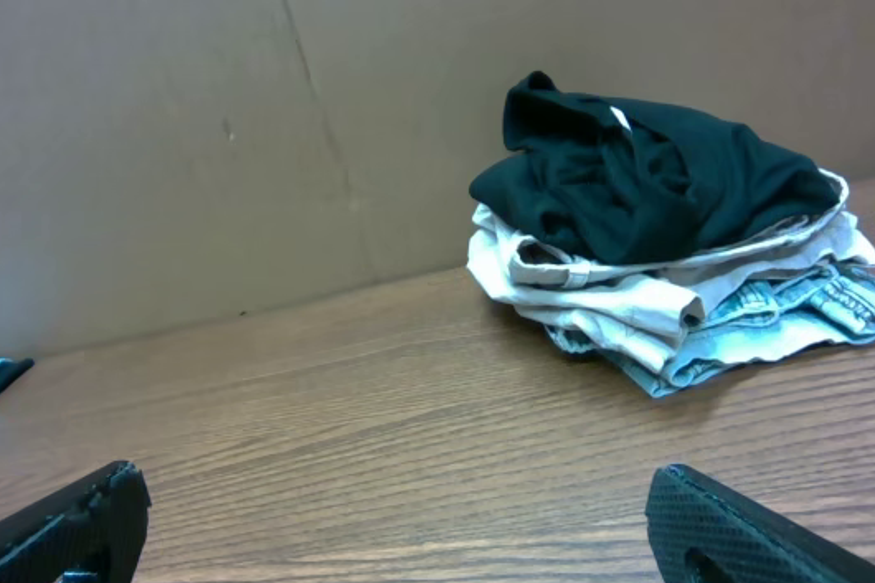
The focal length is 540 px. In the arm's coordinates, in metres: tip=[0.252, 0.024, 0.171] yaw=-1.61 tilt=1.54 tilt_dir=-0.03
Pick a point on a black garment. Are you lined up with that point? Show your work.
Black garment: pixel (656, 192)
Spot straight below the gripper: below the picture
Gap right in the picture ~ 0.151 m
Gap up in the picture ~ 0.263 m
Picture right, in the arm's axes = (cos(yaw), sin(yaw)) = (cos(-1.61), sin(-1.61)) = (-0.039, -0.999)
Picture up, in the arm's axes = (-sin(yaw), cos(yaw)) = (0.999, -0.039)
Move = gap right * picture right + gap up * picture up = 0.151 * (-0.039, -0.999) + 0.263 * (0.999, -0.039) = (0.257, -0.161) m
New position = tip + move = (0.252, 0.024) + (0.257, -0.161) = (0.509, -0.137) m
Length of the move = sqrt(0.257**2 + (-0.161)**2) = 0.303 m
Lined up (within 0.02 m)? 0.303 >= 0.02, so no
